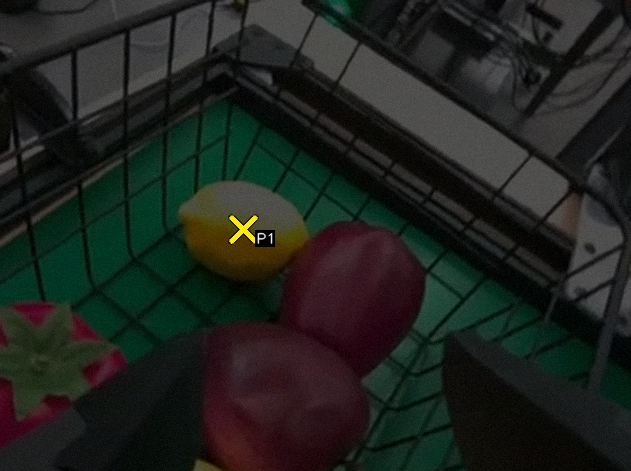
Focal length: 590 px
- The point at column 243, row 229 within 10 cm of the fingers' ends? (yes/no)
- no
